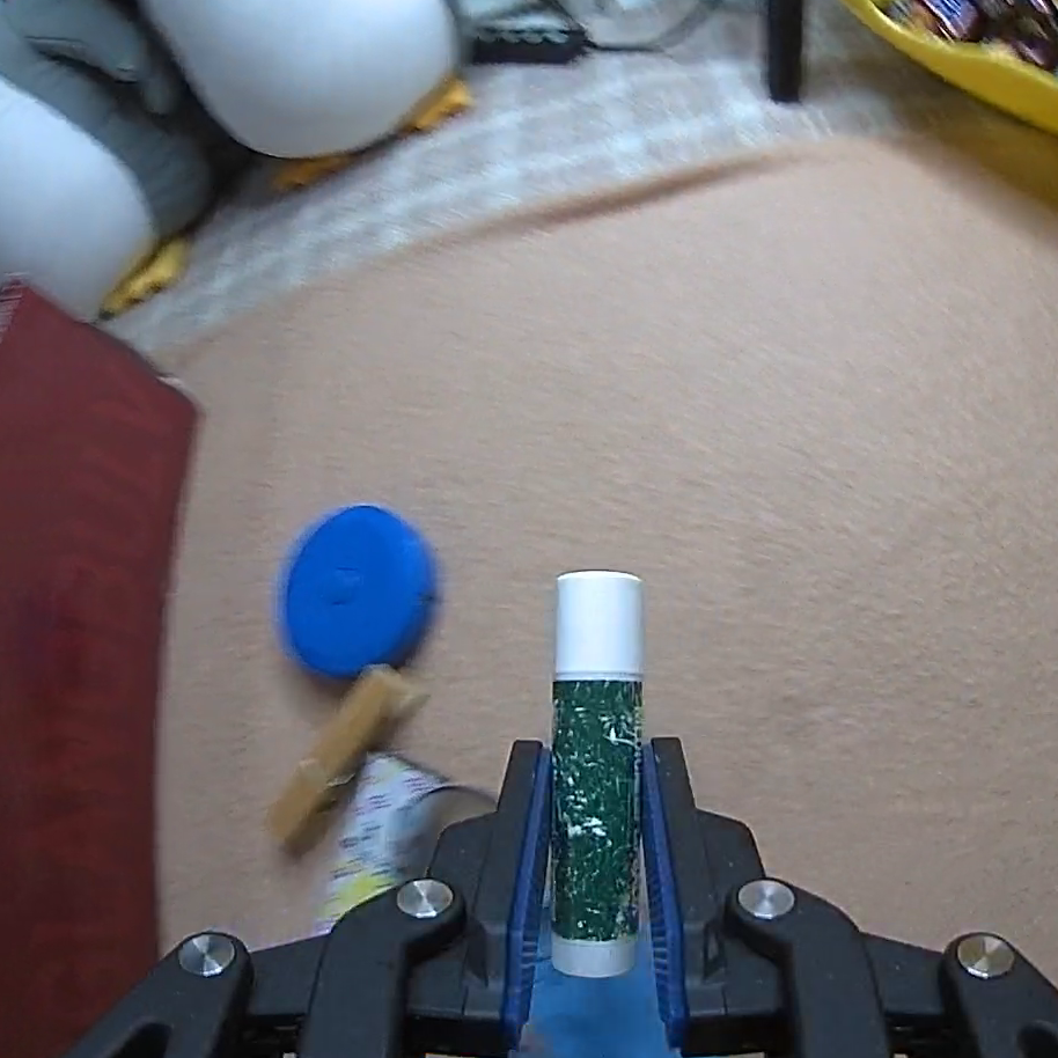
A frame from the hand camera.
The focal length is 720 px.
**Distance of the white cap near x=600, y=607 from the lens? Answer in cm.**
12.3cm

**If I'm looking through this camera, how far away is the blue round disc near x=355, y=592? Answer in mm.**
191mm

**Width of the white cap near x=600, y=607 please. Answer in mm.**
15mm

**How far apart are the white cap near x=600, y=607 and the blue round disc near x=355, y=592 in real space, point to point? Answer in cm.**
9.6cm

